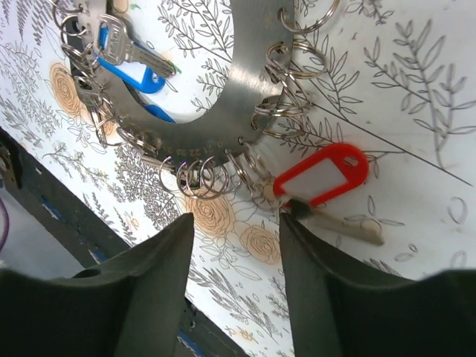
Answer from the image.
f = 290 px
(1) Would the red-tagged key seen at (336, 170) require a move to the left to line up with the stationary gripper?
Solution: Yep.
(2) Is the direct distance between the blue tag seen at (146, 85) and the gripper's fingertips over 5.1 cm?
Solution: Yep.
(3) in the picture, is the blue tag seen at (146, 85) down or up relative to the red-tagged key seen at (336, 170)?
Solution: up
